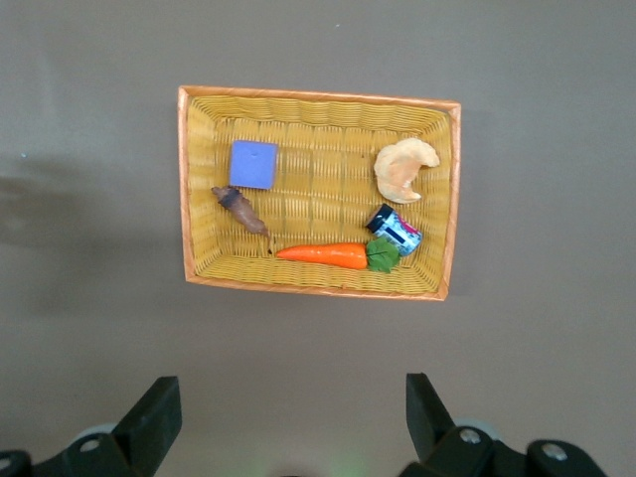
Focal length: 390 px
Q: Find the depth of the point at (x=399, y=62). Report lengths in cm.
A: 57.8 cm
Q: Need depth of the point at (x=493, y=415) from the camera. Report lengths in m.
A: 0.661 m
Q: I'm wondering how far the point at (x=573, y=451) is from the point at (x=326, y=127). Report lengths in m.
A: 0.549 m
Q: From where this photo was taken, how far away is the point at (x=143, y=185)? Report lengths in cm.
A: 61.7 cm
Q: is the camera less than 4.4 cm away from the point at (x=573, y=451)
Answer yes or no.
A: No
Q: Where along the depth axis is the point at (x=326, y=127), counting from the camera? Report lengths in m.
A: 0.592 m
